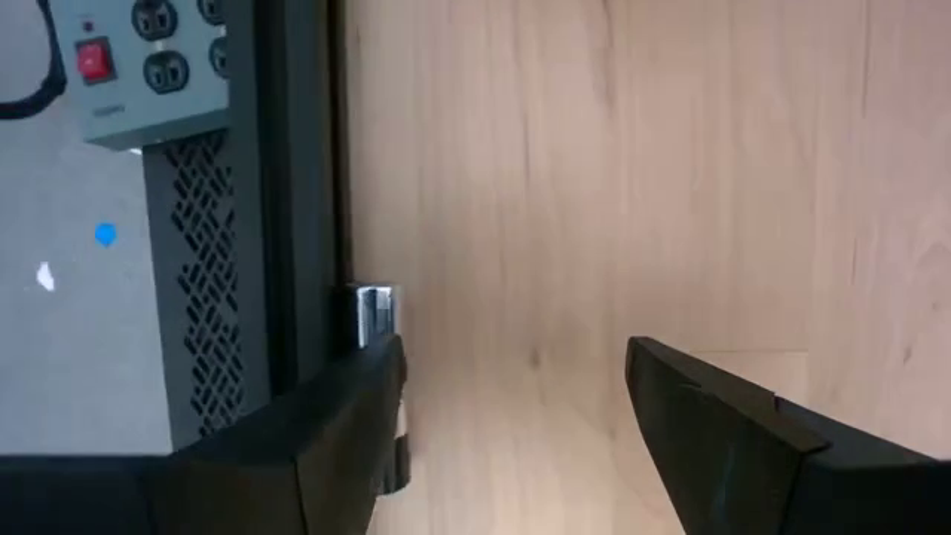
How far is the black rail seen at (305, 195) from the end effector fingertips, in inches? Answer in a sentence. The separation between the fingertips and the black rail seen at (305, 195) measures 2.3 inches.
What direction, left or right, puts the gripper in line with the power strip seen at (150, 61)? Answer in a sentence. With the gripper as reference, the power strip seen at (150, 61) sits to the left.
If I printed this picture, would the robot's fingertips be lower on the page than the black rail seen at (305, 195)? Yes.
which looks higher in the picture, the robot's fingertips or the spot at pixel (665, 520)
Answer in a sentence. In the picture, the robot's fingertips appear higher than the spot at pixel (665, 520).
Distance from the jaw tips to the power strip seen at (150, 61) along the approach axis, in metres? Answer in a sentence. The gripper's remaining advance to be level with the power strip seen at (150, 61) is 0.020 metres.
